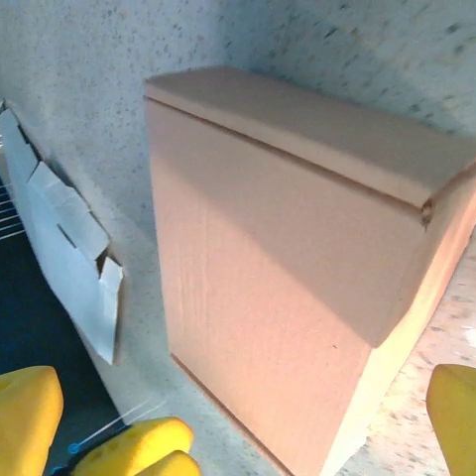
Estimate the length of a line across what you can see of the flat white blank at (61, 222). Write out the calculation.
Real size: about 32.3 cm
Opposite edges: (14, 112), (114, 346)
Size in the image = sqrt((114 - 14)^2 + (346 - 112)^2) = 254 px
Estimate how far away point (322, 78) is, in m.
0.133
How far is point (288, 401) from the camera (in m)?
0.144
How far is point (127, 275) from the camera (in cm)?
37.2
